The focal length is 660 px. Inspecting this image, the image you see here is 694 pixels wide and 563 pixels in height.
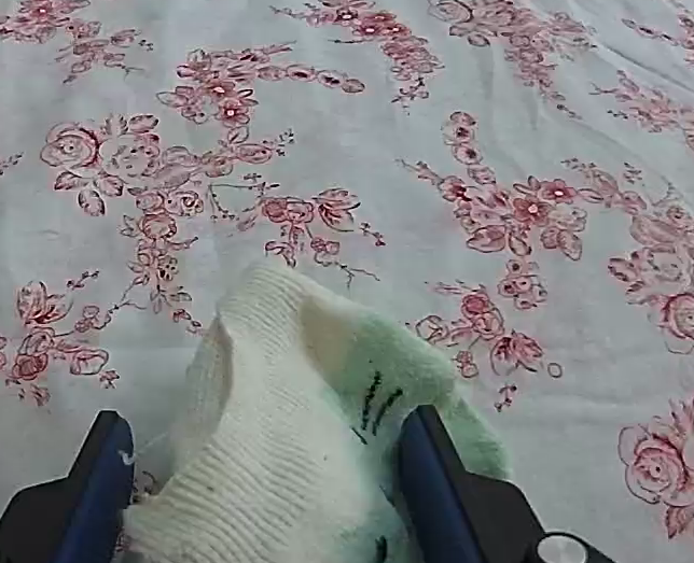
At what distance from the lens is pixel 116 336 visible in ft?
0.46

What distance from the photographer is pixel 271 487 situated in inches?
3.74

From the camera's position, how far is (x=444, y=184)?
0.594 feet

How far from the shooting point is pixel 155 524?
8.6cm

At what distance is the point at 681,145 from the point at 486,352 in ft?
0.40

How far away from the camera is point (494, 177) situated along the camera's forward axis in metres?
0.19

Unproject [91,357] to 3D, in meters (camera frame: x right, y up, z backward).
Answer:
(-0.055, -0.017, -0.136)

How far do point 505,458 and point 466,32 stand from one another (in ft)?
0.54

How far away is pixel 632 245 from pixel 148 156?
13.8 centimetres

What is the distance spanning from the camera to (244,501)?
0.302 feet

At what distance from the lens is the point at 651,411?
0.472 ft

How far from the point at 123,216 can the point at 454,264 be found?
3.31 inches

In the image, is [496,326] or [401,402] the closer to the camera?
[401,402]

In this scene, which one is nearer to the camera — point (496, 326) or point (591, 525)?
point (591, 525)

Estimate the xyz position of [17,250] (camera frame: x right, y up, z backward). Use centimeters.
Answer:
(-8.2, 0.8, -15.1)

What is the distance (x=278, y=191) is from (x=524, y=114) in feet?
0.29

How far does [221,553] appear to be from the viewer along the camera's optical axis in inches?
3.41

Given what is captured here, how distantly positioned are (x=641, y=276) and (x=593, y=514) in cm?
7.0

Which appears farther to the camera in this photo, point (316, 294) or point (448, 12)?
point (448, 12)

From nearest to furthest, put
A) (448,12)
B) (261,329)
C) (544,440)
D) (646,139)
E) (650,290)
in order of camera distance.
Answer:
(261,329)
(544,440)
(650,290)
(646,139)
(448,12)

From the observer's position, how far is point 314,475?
0.10 metres

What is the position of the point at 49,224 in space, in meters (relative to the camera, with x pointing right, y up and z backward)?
(-0.076, 0.014, -0.157)

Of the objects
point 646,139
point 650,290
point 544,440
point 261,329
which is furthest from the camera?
point 646,139
